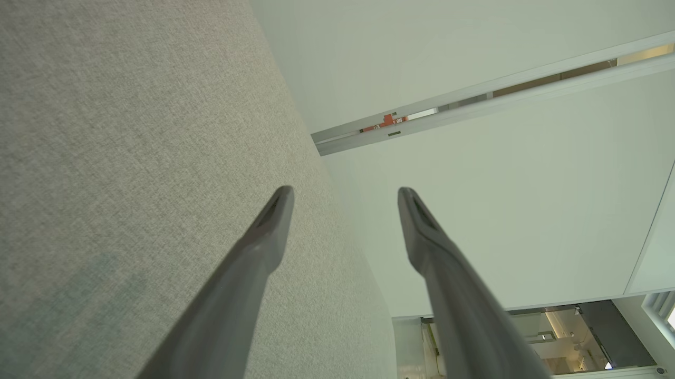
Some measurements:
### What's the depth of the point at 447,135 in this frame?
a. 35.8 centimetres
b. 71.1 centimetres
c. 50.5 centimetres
b.

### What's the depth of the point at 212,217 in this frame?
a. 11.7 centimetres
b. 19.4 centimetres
b.

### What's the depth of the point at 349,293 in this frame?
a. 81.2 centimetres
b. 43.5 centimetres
b.

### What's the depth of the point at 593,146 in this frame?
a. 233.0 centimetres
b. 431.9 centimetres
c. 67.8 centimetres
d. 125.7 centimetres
c.

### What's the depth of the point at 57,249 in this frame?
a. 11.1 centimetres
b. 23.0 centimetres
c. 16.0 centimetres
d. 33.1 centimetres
a.

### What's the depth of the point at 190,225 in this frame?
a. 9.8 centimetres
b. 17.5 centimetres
b.

